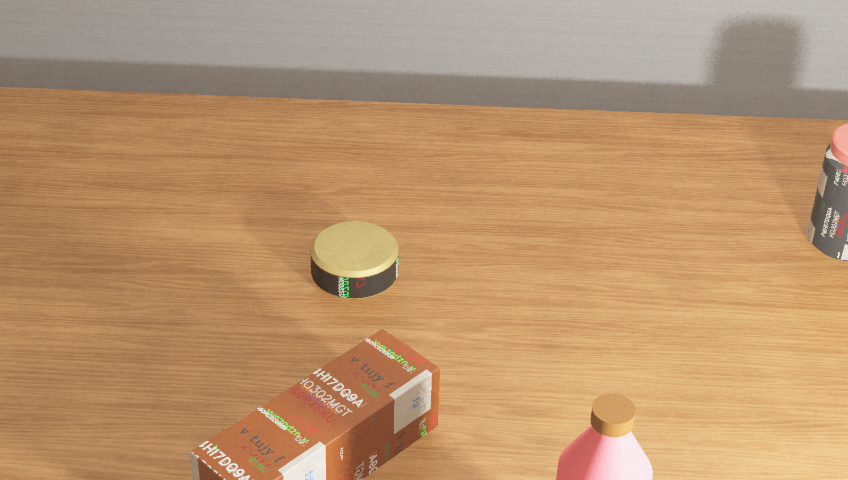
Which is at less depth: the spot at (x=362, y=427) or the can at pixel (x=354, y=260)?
The spot at (x=362, y=427).

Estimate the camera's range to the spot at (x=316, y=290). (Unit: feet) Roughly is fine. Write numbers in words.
Five feet.

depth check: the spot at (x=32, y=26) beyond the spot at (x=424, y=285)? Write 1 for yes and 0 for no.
1

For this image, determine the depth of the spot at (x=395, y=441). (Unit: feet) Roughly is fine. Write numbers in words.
Four feet.

